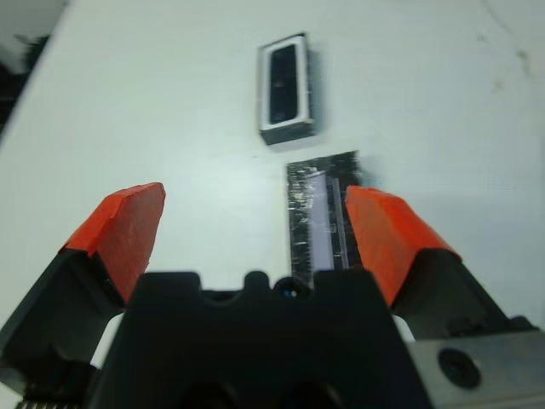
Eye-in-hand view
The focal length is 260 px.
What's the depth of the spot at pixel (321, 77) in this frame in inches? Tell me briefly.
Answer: 9.8 in or so.
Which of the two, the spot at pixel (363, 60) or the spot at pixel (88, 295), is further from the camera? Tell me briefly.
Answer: The spot at pixel (363, 60) is further.
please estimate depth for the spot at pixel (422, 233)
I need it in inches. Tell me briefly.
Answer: Looks like 3.1 in.
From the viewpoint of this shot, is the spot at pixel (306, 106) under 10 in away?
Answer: Yes.
